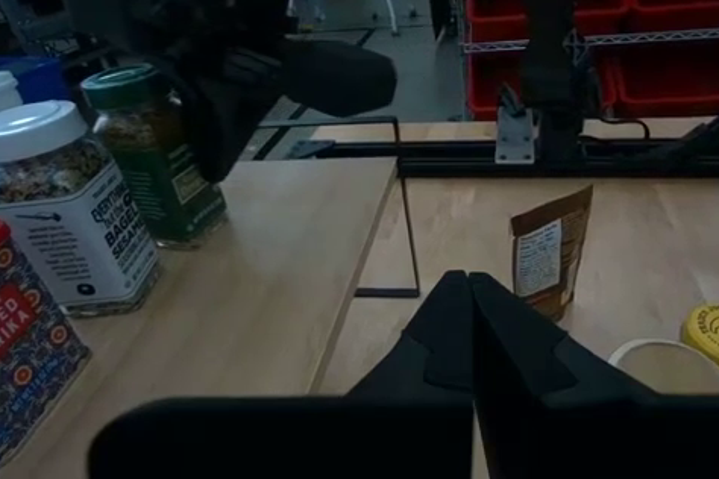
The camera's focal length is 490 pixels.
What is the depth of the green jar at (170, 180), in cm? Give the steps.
Physical span ≈ 11.1 cm
Edges: (111, 70), (203, 240)
Span in the image = √((203 − 111)² + (240 − 70)²) = 193 px
Depth = focal length × physical span / span in the image = 490 × 11.1 / 193 = 28.2 cm
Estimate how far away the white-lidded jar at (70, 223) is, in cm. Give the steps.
Physical span ≈ 11.0 cm
Edges: (12, 108), (115, 312)
Span in the image = √((115 − 12)² + (312 − 108)²) = 229 px
Depth = focal length × physical span / span in the image = 490 × 11.0 / 229 = 23.5 cm
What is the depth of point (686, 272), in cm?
46.1
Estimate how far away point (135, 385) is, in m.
0.221
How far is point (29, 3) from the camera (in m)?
2.912
